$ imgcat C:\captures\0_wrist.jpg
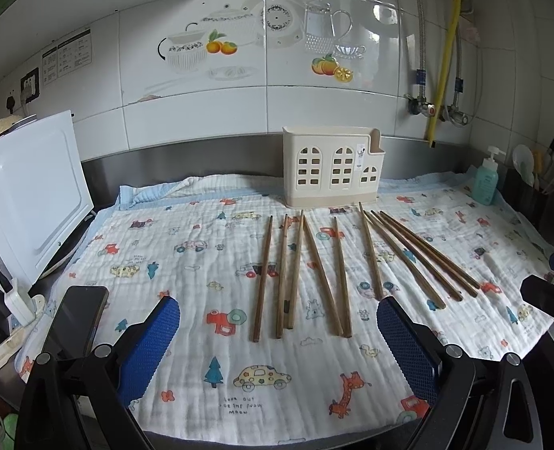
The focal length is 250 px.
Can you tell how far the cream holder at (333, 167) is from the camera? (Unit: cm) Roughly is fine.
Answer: 42 centimetres
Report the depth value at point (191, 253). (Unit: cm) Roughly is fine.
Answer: 34 centimetres
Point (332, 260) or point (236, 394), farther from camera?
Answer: Point (332, 260)
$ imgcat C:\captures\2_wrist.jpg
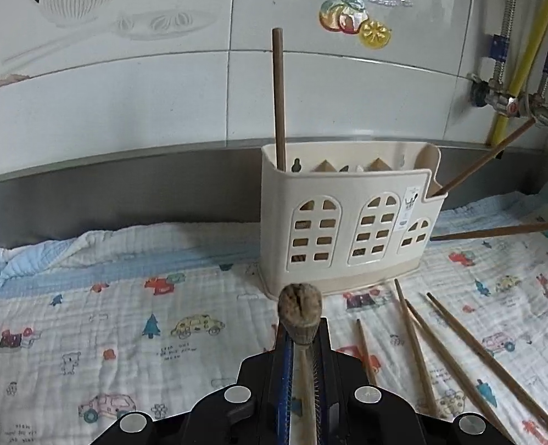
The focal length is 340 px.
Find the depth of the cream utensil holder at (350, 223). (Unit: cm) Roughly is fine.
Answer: 30 centimetres
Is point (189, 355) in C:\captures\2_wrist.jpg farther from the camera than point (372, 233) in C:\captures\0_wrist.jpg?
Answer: No
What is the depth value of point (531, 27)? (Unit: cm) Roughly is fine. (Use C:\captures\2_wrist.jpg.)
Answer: 38 centimetres
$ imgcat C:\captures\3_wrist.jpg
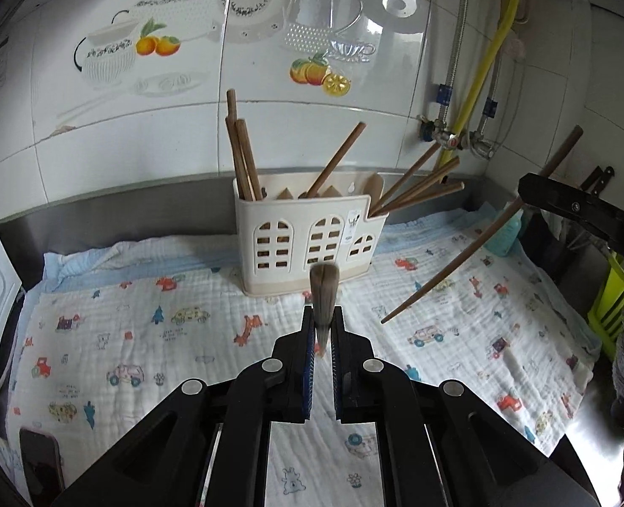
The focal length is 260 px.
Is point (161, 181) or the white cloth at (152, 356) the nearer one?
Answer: The white cloth at (152, 356)
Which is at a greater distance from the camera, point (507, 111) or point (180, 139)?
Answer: Point (507, 111)
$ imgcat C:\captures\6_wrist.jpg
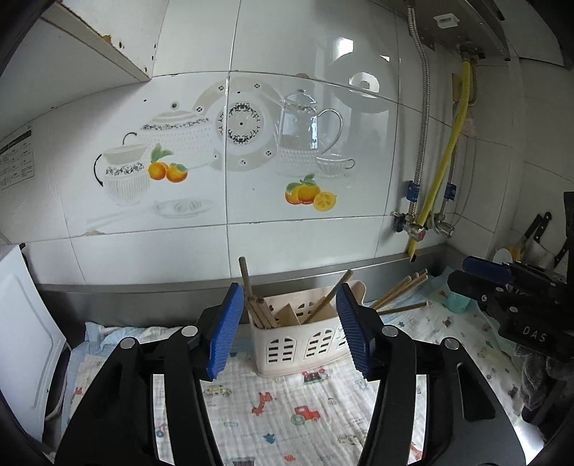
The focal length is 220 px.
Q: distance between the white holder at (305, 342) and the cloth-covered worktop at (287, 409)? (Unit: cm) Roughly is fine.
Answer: 12 centimetres
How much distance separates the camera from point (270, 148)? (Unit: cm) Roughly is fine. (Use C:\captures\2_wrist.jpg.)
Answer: 30 centimetres
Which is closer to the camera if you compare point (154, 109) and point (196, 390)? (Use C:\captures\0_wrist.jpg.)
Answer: Point (196, 390)
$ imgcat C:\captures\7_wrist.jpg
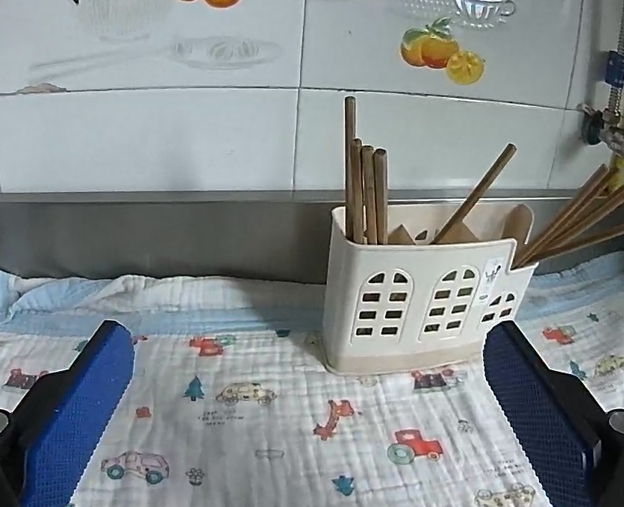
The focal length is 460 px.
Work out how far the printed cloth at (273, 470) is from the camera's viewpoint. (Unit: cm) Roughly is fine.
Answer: 32 centimetres
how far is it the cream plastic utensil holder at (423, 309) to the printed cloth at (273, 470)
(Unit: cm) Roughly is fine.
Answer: 18 centimetres
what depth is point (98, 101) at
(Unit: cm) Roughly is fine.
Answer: 39 centimetres
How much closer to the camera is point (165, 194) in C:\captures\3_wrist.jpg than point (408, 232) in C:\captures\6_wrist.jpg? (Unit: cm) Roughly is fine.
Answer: 11 centimetres
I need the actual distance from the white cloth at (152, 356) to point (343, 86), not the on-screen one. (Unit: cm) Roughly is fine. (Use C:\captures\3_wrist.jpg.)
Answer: 45 centimetres
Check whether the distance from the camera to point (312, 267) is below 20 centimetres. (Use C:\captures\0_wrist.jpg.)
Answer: No
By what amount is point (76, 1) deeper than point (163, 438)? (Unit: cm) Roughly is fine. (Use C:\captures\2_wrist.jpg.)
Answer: 19 centimetres
